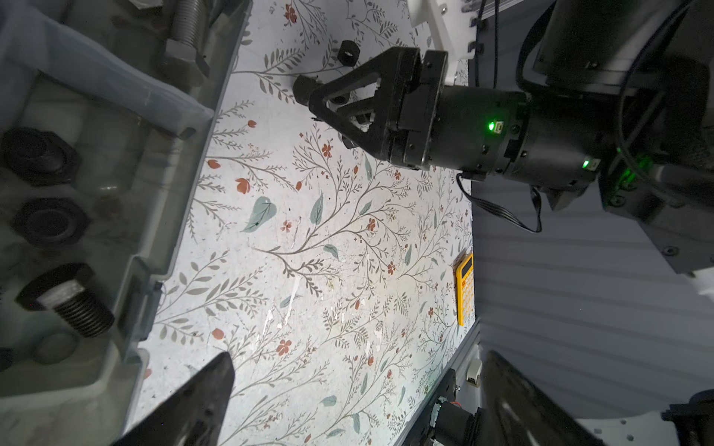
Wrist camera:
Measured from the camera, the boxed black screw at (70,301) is 0.12 meters away.
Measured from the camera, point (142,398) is 0.15 meters away.
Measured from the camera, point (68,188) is 0.13 meters away.
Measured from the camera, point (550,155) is 0.16 meters away.
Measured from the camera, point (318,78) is 0.25 meters away.
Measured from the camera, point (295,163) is 0.23 meters away.
